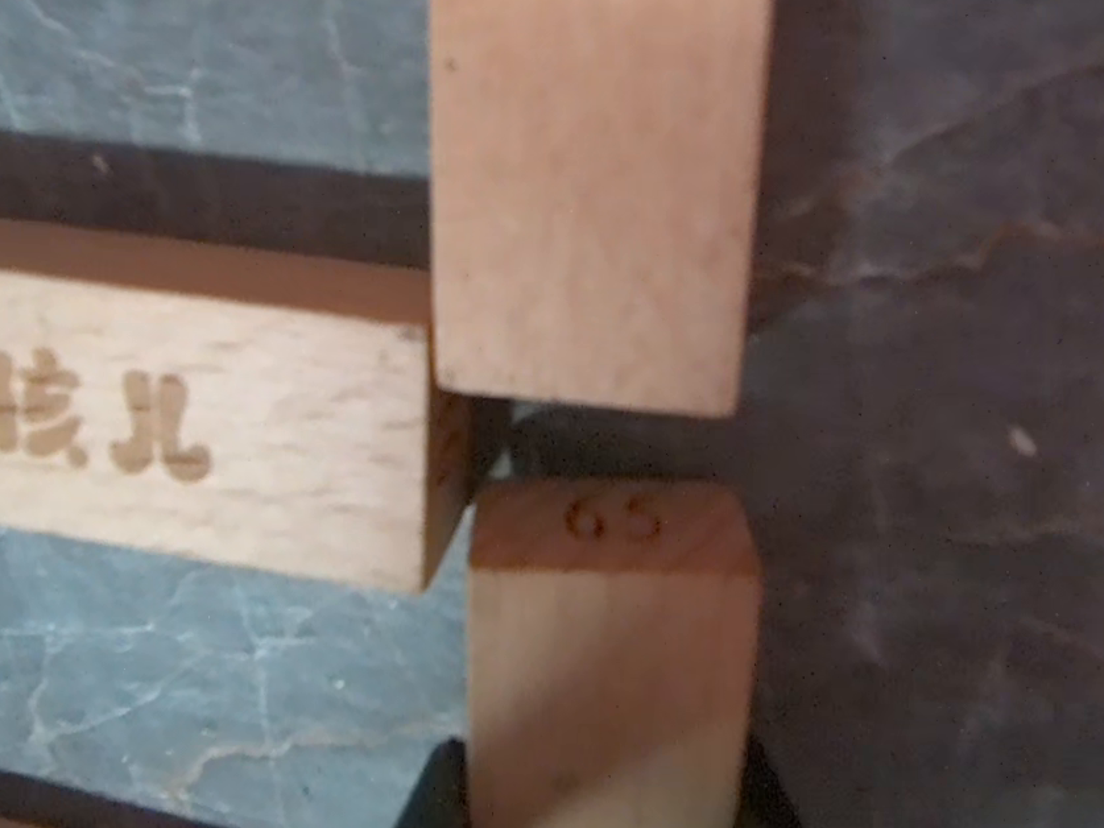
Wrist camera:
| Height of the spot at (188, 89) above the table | 0.00 metres. |
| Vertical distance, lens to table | 0.08 metres. |
